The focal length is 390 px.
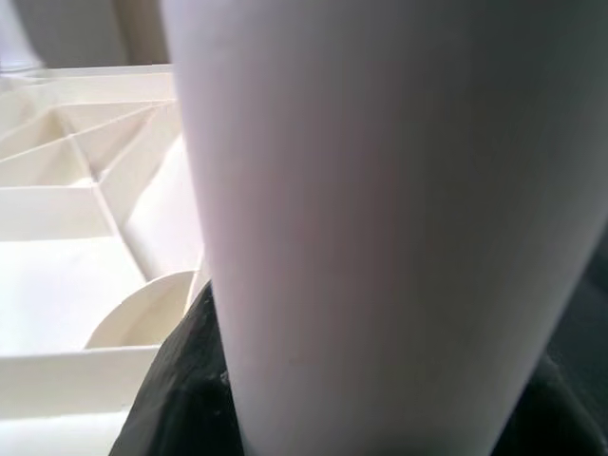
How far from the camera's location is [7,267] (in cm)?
19.9

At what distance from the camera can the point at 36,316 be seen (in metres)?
0.165

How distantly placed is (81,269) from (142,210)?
4.9 centimetres

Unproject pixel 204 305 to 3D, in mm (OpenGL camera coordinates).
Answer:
(-18, -15, -70)

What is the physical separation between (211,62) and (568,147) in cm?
4.2

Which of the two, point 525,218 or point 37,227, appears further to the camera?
point 37,227

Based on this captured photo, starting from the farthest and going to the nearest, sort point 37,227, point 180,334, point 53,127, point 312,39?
point 53,127
point 37,227
point 180,334
point 312,39

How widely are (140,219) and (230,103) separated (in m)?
0.193

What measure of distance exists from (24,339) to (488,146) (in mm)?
180

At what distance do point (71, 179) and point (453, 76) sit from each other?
28.8 cm

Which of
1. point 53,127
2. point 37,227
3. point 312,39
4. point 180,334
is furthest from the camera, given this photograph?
point 53,127

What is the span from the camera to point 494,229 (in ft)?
0.155

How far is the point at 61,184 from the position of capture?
0.260 m

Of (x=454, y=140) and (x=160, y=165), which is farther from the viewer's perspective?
(x=160, y=165)

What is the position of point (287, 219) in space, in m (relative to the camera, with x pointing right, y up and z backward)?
(-0.002, 0.000, -0.048)

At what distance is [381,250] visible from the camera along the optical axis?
49 mm

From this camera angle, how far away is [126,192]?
0.244m

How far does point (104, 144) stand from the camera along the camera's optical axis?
307 mm

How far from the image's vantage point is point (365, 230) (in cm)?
4.8

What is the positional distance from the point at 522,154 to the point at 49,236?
0.242 m

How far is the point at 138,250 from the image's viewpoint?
198mm

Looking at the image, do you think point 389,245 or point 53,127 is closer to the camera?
point 389,245

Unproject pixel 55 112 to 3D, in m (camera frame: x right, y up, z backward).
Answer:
(-0.237, 0.104, -0.364)
